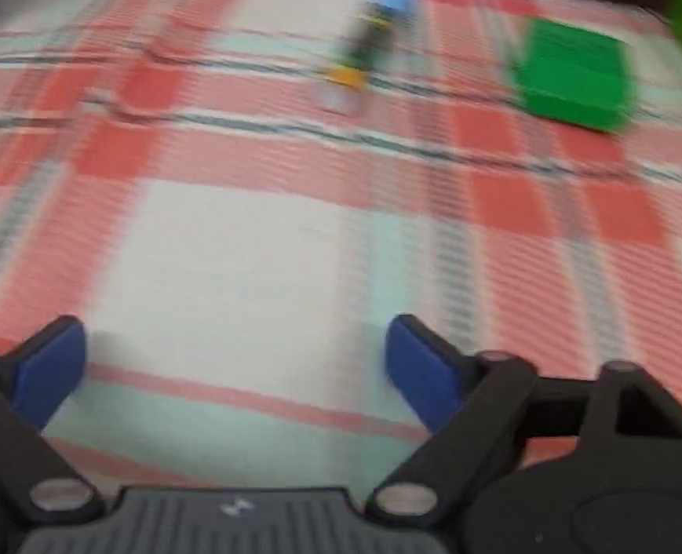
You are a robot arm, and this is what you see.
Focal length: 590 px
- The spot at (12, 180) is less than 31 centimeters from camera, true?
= Yes
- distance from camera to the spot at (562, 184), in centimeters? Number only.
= 21.8
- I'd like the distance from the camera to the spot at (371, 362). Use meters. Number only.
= 0.159
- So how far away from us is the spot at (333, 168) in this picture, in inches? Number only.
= 8.4
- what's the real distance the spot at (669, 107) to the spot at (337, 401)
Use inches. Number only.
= 9.5
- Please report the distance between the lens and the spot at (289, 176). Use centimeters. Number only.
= 20.7
